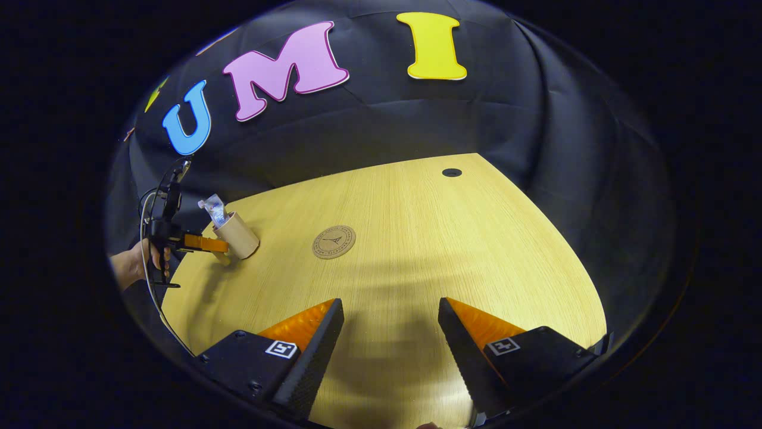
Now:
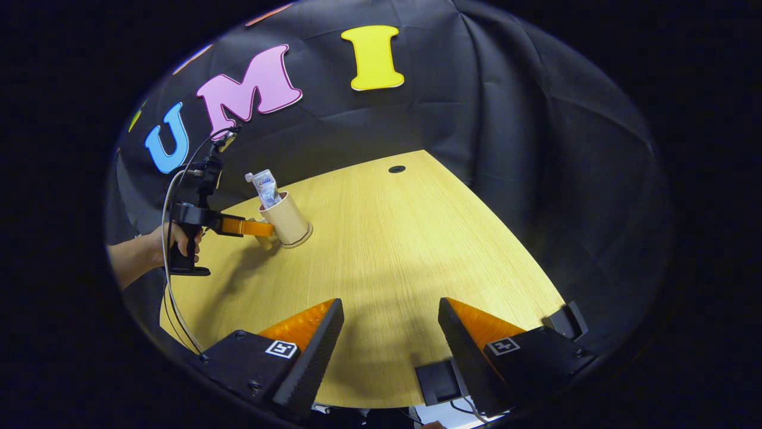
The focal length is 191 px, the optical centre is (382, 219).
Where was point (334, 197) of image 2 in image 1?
[380, 198]
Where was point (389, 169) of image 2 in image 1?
[443, 171]
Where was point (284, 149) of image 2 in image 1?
[321, 136]
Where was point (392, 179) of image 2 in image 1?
[444, 182]
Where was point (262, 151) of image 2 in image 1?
[295, 137]
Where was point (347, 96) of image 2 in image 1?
[402, 83]
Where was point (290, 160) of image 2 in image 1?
[329, 149]
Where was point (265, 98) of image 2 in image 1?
[304, 77]
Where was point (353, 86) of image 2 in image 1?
[410, 72]
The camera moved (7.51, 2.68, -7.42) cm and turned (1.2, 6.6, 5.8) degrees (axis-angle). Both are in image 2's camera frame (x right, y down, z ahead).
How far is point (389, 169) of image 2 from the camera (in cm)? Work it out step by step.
Same point in image 1: (443, 171)
Lens distortion: too large to triangulate
Depth ≈ 59.1 cm
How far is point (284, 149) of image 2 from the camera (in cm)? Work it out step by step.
Same point in image 1: (321, 136)
Lens distortion: too large to triangulate
Depth ≈ 56.1 cm
